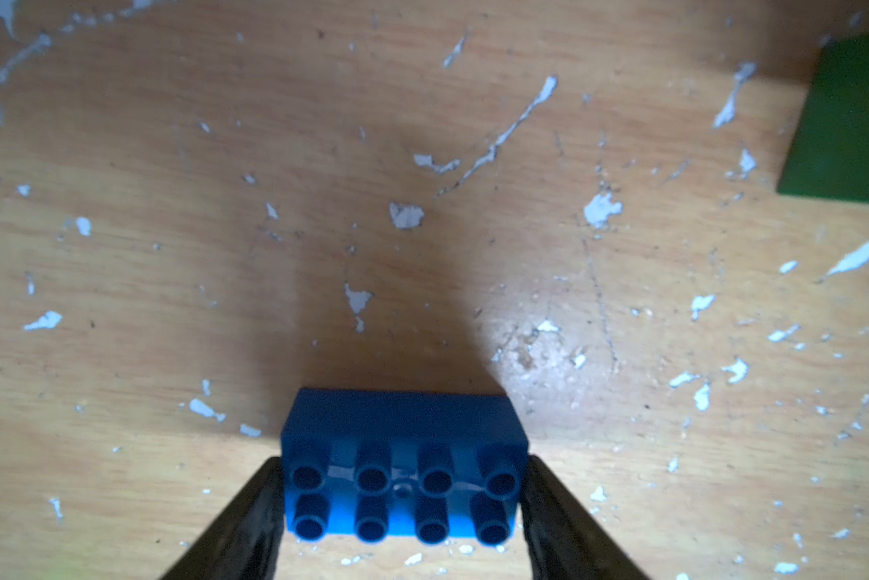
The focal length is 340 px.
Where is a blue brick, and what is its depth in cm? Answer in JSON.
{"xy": [405, 475], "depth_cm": 8.9}
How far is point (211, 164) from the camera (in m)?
0.084
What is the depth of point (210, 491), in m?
0.117
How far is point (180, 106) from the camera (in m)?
0.080
